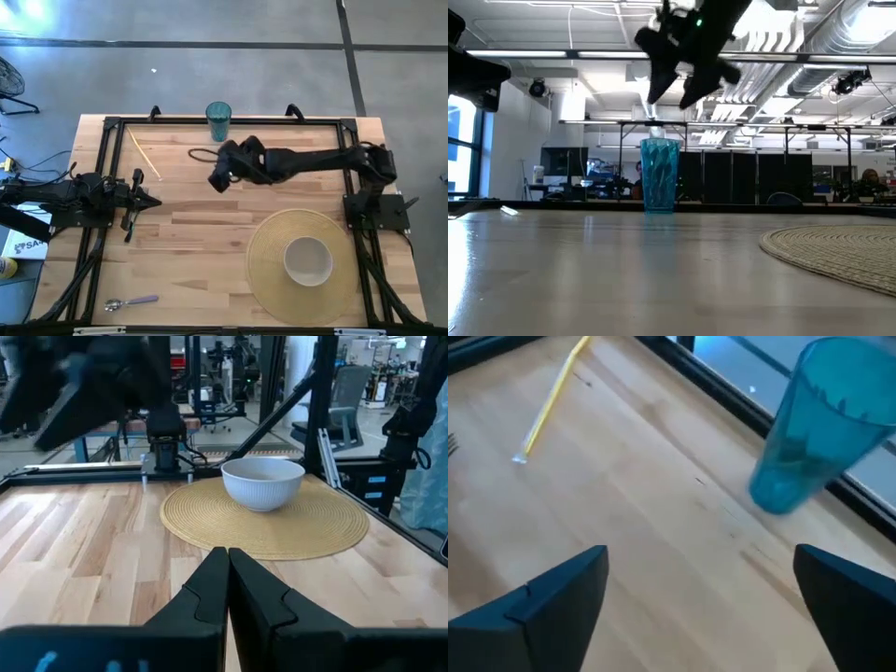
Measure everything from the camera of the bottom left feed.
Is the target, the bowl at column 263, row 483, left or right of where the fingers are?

right

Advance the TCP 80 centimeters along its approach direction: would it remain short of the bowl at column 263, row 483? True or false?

False

